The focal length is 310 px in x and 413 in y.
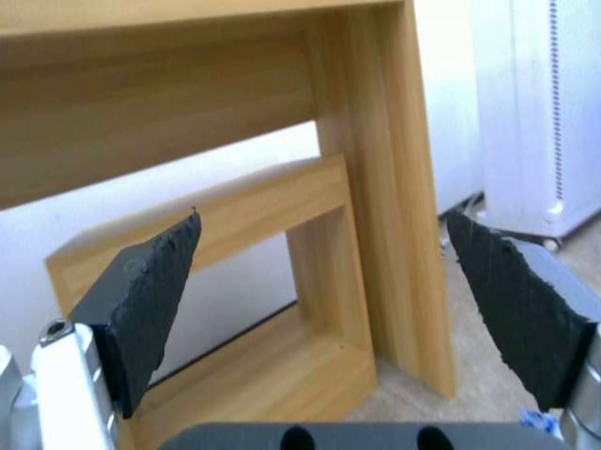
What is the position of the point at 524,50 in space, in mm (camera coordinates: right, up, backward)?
(757, 435, -1017)

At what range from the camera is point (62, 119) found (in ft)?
1.846

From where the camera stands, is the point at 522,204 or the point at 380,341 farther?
the point at 522,204

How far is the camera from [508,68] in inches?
42.16

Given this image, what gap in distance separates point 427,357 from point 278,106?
592 millimetres

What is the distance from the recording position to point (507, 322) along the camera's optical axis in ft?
0.299

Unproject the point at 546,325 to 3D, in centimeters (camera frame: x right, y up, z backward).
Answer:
(6.3, -2.1, -7.7)

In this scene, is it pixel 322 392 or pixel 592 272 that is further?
pixel 592 272

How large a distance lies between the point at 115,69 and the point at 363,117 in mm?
527

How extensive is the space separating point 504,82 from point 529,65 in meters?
0.088

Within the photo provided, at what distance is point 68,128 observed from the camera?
56.9cm

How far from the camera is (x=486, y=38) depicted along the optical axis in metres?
1.114

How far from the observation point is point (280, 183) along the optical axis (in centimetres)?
63.5

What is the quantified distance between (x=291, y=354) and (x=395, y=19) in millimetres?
674

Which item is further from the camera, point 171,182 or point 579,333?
point 171,182

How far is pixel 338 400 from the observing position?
739 mm

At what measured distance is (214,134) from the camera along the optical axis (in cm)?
70.5

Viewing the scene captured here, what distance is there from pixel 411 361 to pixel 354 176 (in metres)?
0.385

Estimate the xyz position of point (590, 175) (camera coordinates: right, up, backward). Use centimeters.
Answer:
(106.5, 12.5, -110.4)

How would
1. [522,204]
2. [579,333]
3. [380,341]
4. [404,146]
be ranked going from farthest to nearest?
[522,204]
[380,341]
[404,146]
[579,333]

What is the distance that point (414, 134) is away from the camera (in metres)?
0.594

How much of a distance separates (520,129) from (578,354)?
127.6cm

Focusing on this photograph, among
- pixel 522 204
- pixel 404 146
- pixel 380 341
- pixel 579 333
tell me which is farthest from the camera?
pixel 522 204
